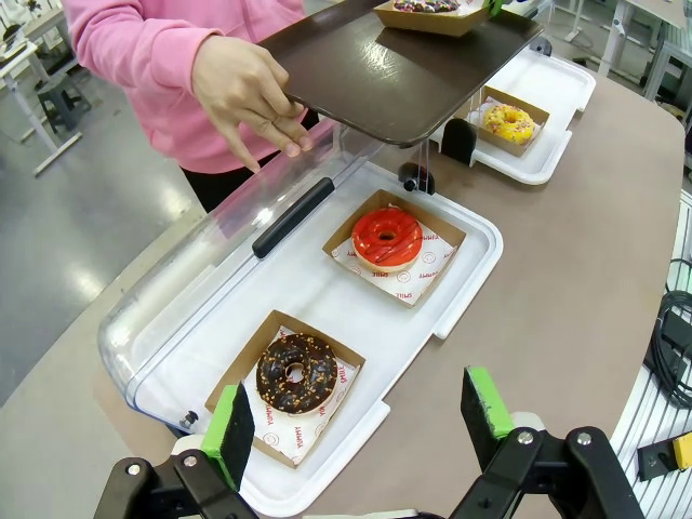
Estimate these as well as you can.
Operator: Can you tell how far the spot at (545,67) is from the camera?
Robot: 749mm
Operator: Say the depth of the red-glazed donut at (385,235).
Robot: 511mm
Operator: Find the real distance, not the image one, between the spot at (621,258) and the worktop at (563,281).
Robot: 120mm
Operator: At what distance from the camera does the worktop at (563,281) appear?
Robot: 480mm
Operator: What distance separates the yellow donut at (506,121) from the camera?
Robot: 609mm
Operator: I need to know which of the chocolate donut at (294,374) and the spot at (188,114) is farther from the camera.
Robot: the spot at (188,114)
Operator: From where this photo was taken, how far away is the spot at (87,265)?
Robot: 1767mm
